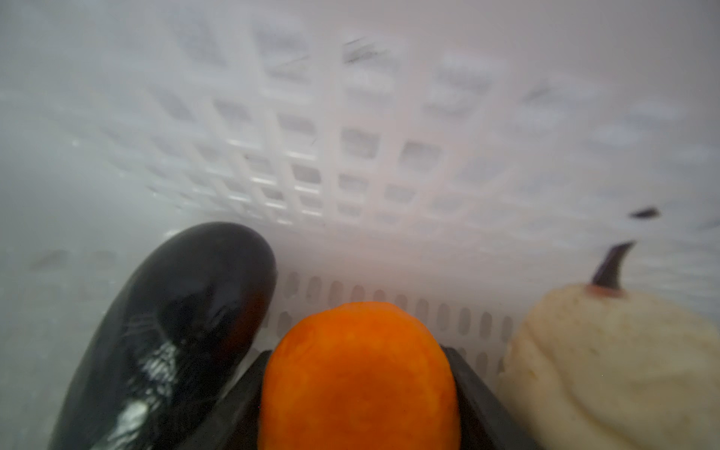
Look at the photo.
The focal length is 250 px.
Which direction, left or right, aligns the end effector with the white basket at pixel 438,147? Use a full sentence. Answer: From the hand's current position, the white basket at pixel 438,147 is to the right.
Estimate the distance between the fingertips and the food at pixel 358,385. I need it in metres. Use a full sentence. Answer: The food at pixel 358,385 sits 0.028 metres from the gripper's fingertips.
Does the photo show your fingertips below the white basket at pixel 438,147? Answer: Yes.
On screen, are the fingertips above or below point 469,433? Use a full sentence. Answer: In the photo, the fingertips are above point 469,433.
